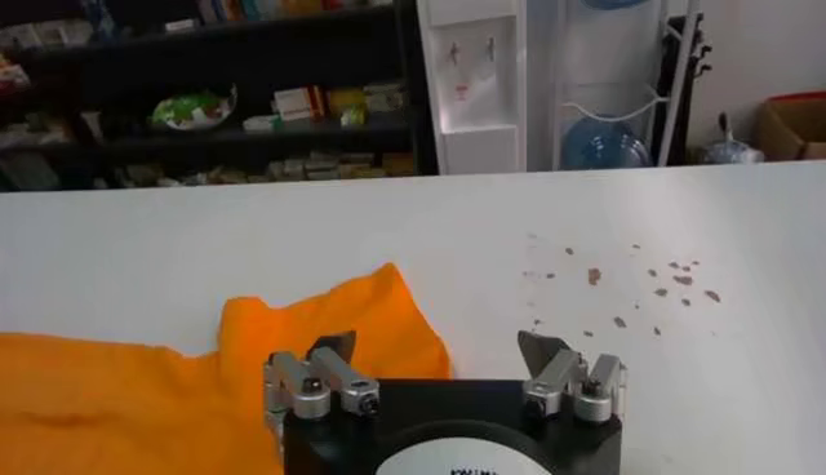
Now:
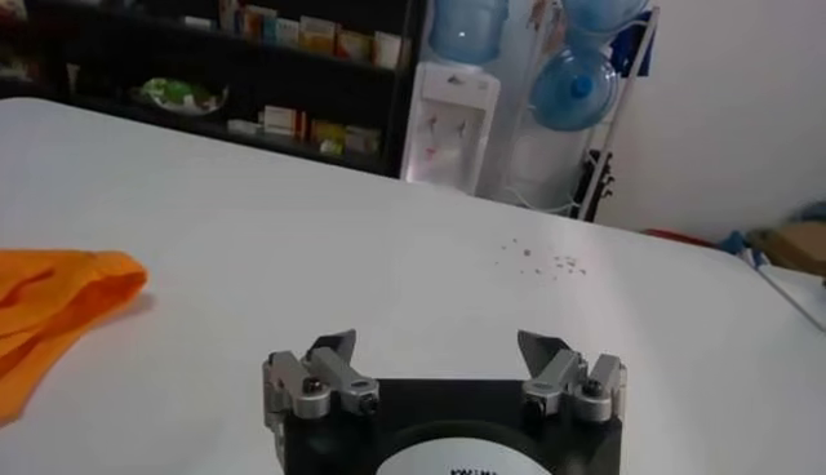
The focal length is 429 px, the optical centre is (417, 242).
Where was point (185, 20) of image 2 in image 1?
[166, 28]
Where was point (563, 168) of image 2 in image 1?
[635, 54]
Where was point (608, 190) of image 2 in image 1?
[704, 65]
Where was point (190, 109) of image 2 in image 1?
[202, 122]
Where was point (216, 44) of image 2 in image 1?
[203, 44]
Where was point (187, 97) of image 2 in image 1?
[195, 111]
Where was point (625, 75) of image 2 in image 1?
out of view
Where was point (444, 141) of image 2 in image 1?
[474, 71]
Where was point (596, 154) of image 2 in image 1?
[680, 22]
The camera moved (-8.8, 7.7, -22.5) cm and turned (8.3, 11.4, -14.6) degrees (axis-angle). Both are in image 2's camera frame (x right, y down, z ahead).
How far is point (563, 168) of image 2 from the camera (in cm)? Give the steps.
Match in image 1: (635, 54)
Lens distortion: small
Corrected for the turn = (635, 54) rotated by (-8.3, -11.4, 14.6) degrees = (558, 178)
Shift in y = 178 - 168 = 10 px
Pixels from centre = 178 - 242 = -64 px
Depth = (focal length * move down - pixels from centre * move ahead) / shift = (429 * 7.7 - (-64) * (-22.5)) / 10 = (3303.3 - 1440) / 10 = 1863.3 / 10 = 186.3 cm
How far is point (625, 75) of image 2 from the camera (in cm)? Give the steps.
Match in image 1: out of view, so can't triangulate
Depth by eye ~ 141.4 cm
